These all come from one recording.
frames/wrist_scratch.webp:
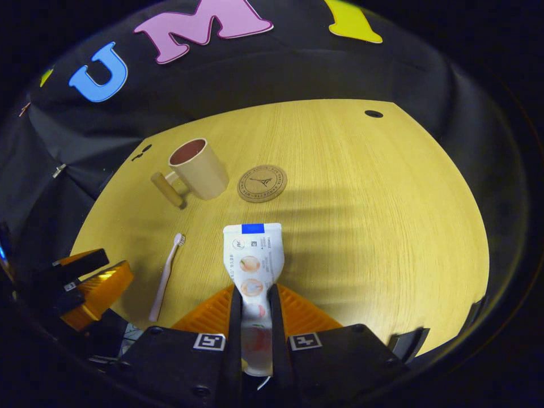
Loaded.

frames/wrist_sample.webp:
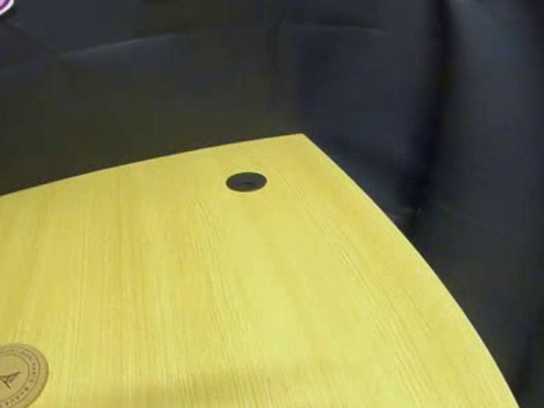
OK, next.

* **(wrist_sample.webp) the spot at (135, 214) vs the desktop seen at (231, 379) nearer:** The desktop seen at (231, 379).
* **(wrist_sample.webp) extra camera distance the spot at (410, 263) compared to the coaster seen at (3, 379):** 5.4in.
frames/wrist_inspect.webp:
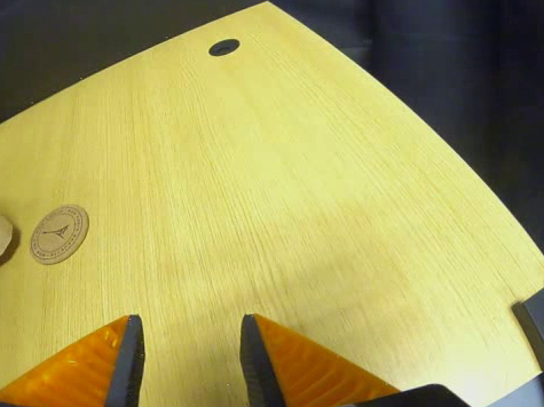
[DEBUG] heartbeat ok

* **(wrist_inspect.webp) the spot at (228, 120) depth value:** 17.4in.
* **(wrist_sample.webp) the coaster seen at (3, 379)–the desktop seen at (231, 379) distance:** 8.3in.
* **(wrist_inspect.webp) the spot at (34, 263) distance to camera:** 14.6in.
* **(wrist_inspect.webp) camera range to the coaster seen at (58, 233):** 15.5in.
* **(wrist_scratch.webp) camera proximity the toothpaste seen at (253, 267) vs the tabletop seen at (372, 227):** The toothpaste.
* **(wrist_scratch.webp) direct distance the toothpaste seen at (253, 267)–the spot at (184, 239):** 8.4in.
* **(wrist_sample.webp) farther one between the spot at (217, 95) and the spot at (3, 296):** The spot at (217, 95).
